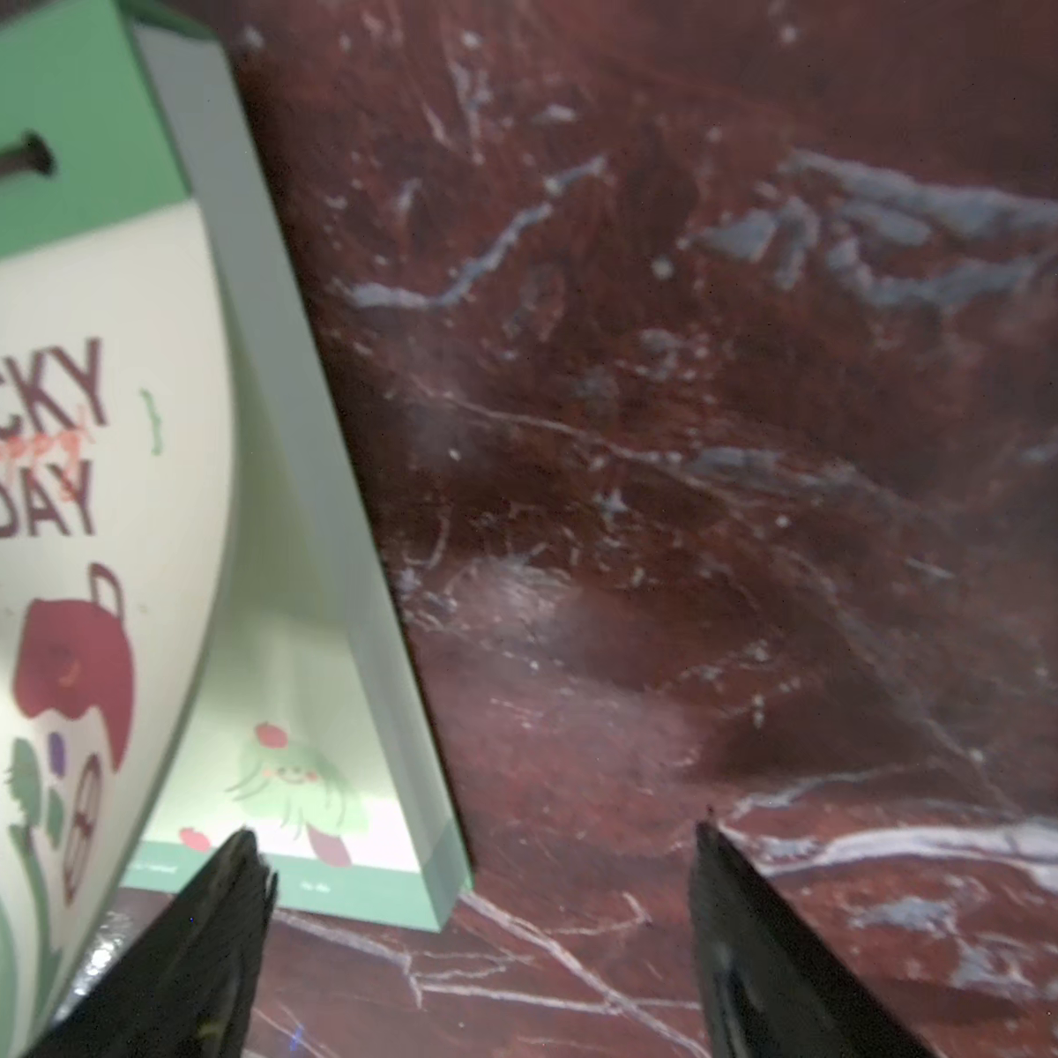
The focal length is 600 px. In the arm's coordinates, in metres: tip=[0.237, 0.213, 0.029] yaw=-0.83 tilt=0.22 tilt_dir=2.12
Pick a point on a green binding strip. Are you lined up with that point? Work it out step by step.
Green binding strip: pixel (54, 75)
Where the gripper would land: (500, 751)
Error right in the picture ≈ -0.050 m
Error up in the picture ≈ 0.100 m
Picture right, in the arm's axes = (cos(yaw), sin(yaw)) = (cos(-0.83), sin(-0.83)) = (0.675, -0.738)
Picture up, in the arm's axes = (-sin(yaw), cos(yaw)) = (0.738, 0.675)
Move = error right × picture right + error up × picture up = -0.050 × (0.675, -0.738) + 0.100 × (0.738, 0.675) = (0.040, 0.104) m
Goal = tip + move = (0.237, 0.213) + (0.040, 0.104) = (0.277, 0.317) m
Length of the move = √(0.040² + 0.104²) = 0.111 m
Lined up (within 0.02 m)? 0.111 ≥ 0.02, so no
